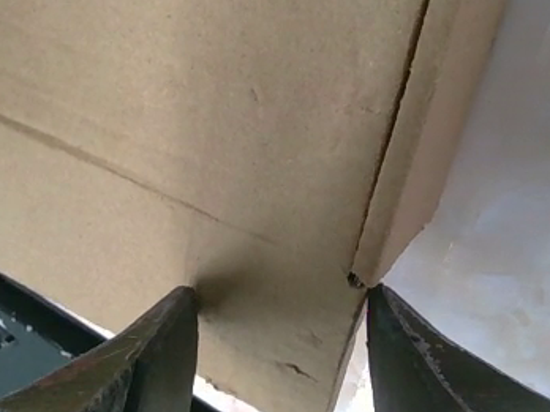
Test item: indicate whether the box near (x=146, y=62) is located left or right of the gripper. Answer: For the box near (x=146, y=62), it's left.
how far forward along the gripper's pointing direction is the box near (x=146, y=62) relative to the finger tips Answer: 28 mm along the approach axis.
